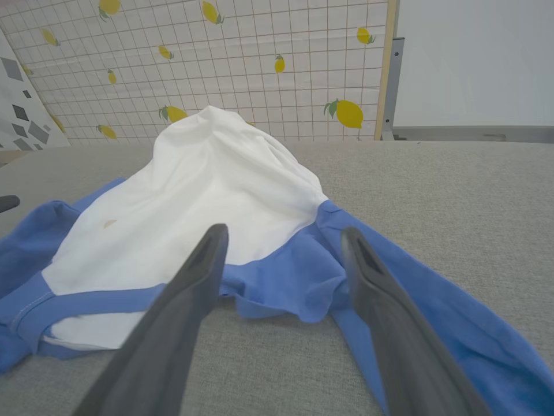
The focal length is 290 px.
- Depth check: is the pale wall seen at 510,57 in front of pixel 52,107 from the camera's point of view? Yes or no?
- yes
- Which sits in front relative to the camera, the lemon-patterned grid panel seen at 251,57 or the garment seen at 204,191?
- the garment
- What is the depth separation between pixel 292,377 and pixel 152,189, the farther of the two? [centimeters] A rough figure will do.
- 11 cm
